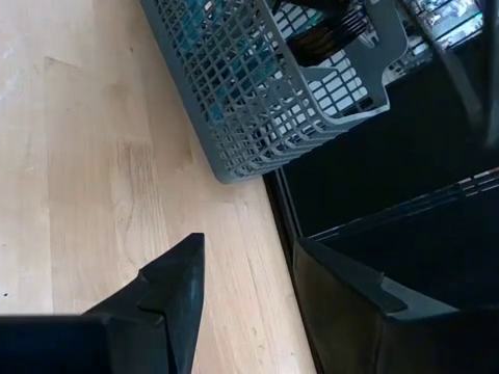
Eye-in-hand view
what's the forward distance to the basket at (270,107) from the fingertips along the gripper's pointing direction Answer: About 8.5 in along the axis.
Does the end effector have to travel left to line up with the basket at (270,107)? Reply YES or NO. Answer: NO
